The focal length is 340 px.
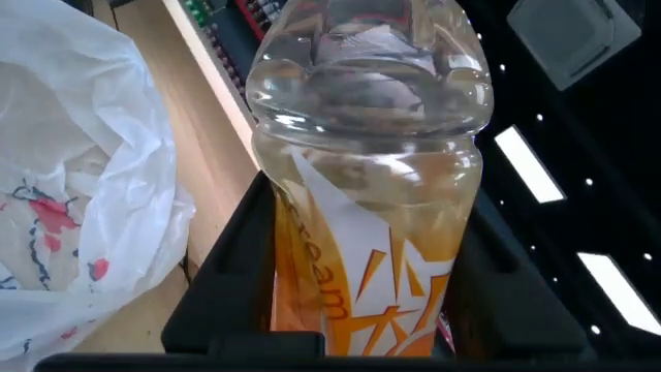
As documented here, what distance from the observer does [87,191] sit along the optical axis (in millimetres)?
327

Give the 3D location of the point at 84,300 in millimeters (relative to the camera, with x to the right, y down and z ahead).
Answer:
(-166, 77, 233)

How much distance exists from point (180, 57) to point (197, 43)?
0.398 feet

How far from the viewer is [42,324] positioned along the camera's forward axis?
201 mm

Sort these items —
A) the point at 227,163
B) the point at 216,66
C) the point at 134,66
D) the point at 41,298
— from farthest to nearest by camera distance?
the point at 227,163
the point at 216,66
the point at 134,66
the point at 41,298

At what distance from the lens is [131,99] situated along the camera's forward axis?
1.106ft

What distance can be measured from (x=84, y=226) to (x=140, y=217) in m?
0.046

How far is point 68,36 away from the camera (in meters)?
0.288

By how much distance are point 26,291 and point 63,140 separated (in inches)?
7.59

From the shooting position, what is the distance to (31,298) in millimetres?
199

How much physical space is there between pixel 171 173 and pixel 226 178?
0.546 feet

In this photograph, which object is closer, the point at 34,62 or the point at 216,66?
the point at 34,62

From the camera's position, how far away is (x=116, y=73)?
1.066ft

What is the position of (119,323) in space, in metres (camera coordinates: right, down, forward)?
(-0.181, 0.120, 0.298)

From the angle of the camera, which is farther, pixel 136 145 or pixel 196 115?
pixel 196 115

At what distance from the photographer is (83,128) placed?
34.1 centimetres

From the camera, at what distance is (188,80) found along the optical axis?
54.6 centimetres

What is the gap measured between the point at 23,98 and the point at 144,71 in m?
0.106

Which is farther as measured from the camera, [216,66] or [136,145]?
[216,66]

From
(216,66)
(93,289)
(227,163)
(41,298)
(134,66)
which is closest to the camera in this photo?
(41,298)

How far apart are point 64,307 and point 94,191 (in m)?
0.144

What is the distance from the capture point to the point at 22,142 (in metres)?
0.303

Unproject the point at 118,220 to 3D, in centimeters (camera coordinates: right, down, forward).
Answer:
(-19.6, 3.1, 32.1)
